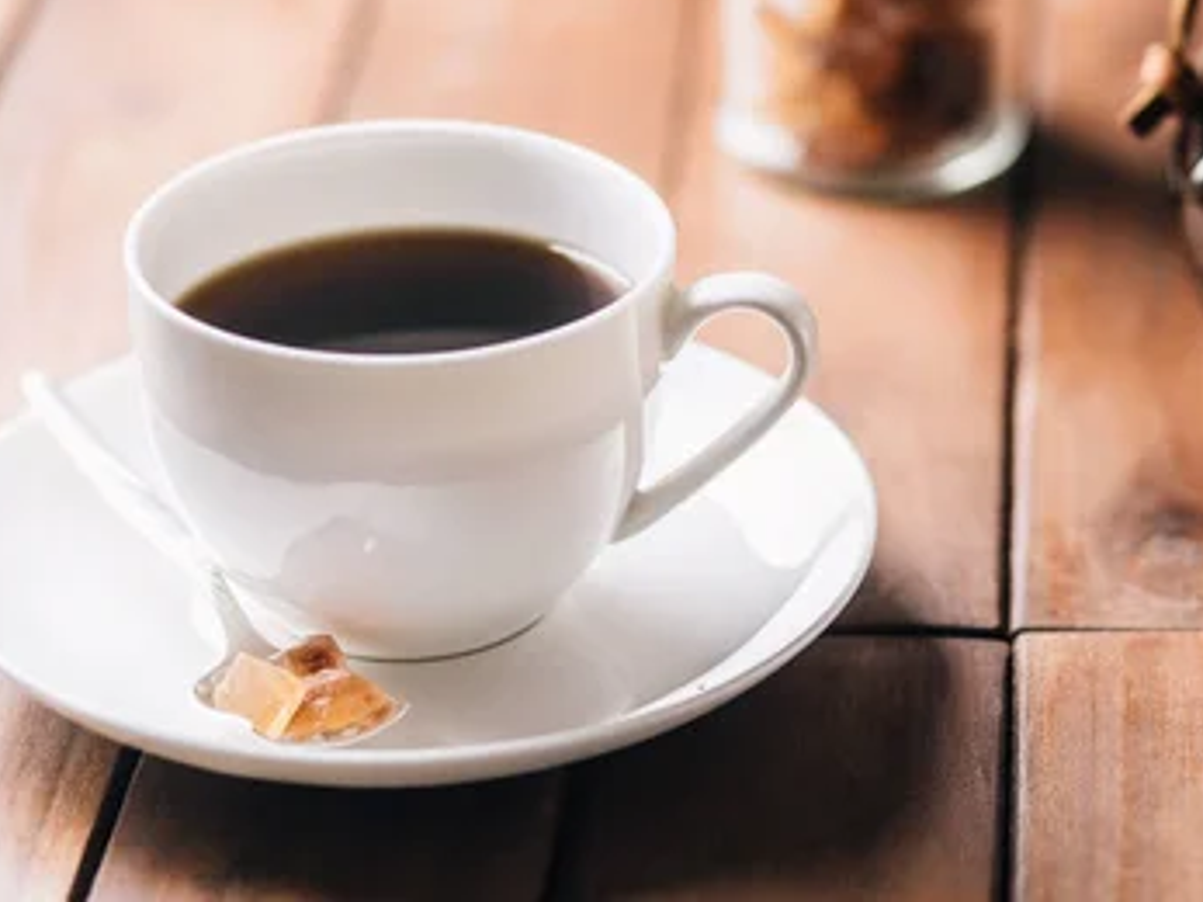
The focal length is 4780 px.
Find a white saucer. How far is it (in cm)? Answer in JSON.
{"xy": [462, 705], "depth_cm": 75.2}
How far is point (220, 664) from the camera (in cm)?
75.5
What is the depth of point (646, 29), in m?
1.015
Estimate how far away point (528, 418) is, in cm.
73.5
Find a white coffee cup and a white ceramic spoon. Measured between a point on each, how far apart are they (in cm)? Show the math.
White coffee cup: at (424, 435), depth ≈ 72.9 cm
White ceramic spoon: at (168, 542), depth ≈ 78.1 cm
Difference across the image ≈ 5.1 cm
Depth difference = 78.1 - 72.9 = 5.2 cm
Total distance = √(difference across the image² + depth difference²) = √(5.1² + 5.2²) = 7.3 cm
